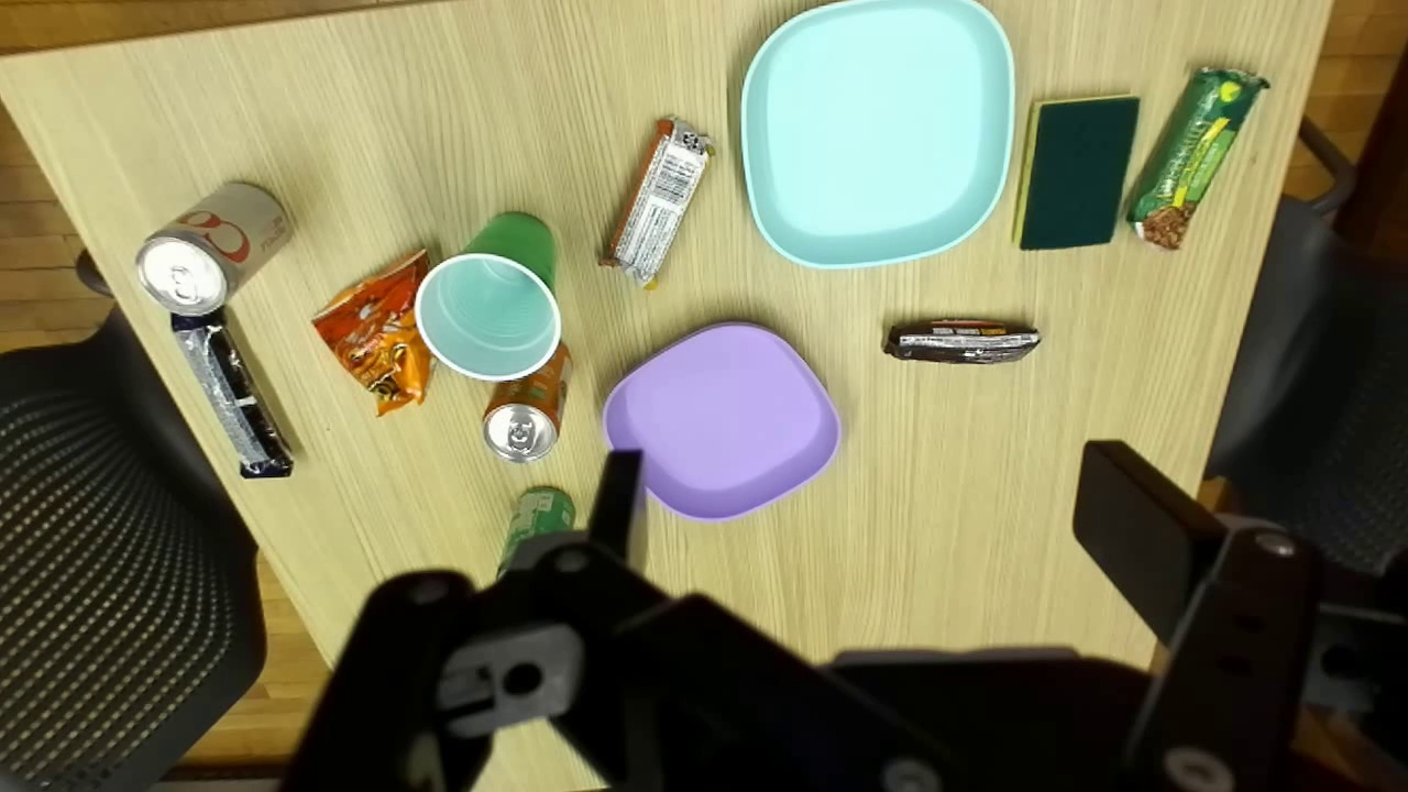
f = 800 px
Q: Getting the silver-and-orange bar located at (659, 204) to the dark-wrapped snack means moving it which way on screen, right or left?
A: right
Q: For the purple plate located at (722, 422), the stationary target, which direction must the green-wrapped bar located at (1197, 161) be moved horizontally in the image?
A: left
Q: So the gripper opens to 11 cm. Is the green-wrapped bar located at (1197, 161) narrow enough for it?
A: yes
